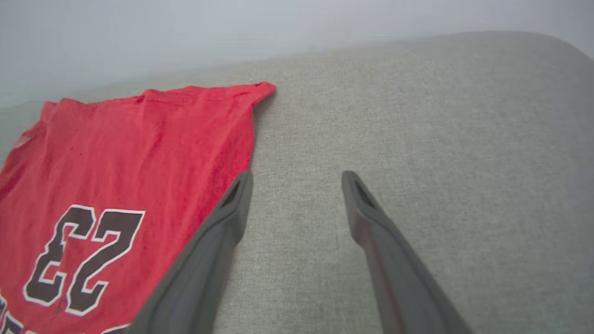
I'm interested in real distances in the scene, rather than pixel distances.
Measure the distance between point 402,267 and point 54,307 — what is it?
10.14 inches

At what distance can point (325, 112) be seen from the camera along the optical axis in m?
0.226

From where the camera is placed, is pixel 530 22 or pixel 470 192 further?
pixel 530 22

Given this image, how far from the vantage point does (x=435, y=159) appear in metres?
0.183

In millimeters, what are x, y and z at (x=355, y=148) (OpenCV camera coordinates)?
(53, -14, 198)

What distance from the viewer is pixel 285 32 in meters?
0.418

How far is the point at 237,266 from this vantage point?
161 mm

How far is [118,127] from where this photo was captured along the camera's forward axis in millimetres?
266

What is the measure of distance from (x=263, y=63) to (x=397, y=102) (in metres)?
0.178

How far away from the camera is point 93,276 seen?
0.173 meters

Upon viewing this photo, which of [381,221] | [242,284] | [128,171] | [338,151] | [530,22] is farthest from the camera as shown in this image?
[530,22]

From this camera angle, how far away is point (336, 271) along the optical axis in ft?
0.496

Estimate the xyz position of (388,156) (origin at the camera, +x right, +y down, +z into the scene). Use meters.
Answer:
(0.078, -0.007, 0.190)

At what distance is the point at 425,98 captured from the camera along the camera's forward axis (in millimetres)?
219

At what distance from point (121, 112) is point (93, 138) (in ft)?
0.148

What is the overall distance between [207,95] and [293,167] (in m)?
0.148

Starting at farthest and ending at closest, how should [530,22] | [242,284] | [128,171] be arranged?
[530,22] → [128,171] → [242,284]

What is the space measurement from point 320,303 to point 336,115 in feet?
0.523

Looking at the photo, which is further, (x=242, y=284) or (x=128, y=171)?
(x=128, y=171)

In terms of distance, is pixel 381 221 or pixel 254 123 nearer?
pixel 381 221

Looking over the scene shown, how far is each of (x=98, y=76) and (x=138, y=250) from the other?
525 millimetres

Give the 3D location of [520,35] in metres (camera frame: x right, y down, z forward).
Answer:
(0.291, -0.167, 0.274)

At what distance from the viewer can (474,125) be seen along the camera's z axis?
7.70 inches
